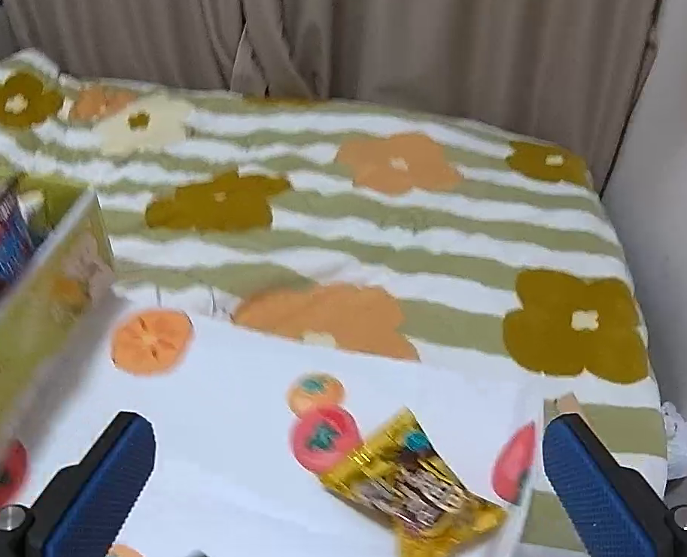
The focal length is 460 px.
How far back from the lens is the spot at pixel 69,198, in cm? 36.6 cm, roughly.
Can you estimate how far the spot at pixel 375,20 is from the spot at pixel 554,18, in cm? About 48.5 cm.
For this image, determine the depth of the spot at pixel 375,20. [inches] Its depth is about 43.9 in.
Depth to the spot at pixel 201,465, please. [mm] 311 mm or so.
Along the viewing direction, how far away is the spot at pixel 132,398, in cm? About 34.7 cm.
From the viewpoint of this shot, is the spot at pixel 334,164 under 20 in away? no
